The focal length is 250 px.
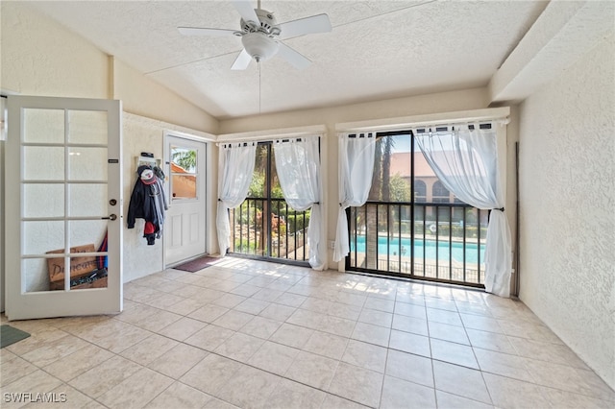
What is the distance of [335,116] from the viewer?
11.7 feet

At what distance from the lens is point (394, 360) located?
1.75 m

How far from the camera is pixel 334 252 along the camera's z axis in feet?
11.5

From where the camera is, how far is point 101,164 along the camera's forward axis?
109 inches

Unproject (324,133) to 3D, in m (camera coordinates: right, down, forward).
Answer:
(0.24, -1.02, 3.56)

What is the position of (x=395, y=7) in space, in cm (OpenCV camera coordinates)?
(70, -156, 196)

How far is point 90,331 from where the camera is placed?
206 cm

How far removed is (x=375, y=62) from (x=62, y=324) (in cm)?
385

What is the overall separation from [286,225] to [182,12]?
2.95 metres

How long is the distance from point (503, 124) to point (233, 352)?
3474 millimetres

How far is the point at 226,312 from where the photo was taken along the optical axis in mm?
2424

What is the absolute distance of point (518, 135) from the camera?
109 inches

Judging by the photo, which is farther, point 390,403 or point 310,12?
point 310,12

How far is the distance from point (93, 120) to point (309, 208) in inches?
107

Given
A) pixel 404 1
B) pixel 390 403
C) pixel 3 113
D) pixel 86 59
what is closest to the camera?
pixel 390 403

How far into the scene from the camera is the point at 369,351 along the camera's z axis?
6.04ft

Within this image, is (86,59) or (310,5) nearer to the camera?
(310,5)

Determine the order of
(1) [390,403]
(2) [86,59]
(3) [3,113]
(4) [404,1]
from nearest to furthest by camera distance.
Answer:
(1) [390,403] → (4) [404,1] → (3) [3,113] → (2) [86,59]

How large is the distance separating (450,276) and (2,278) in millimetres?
4826

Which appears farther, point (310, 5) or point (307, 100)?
point (307, 100)

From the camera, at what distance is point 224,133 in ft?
14.4

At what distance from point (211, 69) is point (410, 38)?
2.23 meters

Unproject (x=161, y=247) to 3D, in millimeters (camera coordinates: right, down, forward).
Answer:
(-2093, 615, 3562)
